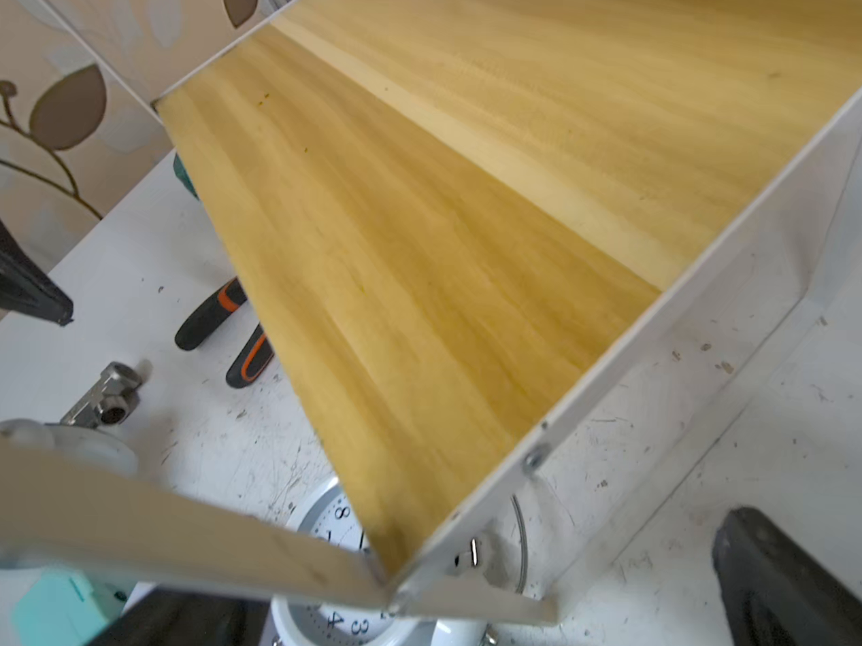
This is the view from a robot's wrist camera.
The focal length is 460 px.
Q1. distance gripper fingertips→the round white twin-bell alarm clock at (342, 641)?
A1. Roughly 15.7 cm

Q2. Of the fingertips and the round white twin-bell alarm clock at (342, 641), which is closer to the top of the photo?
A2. The fingertips

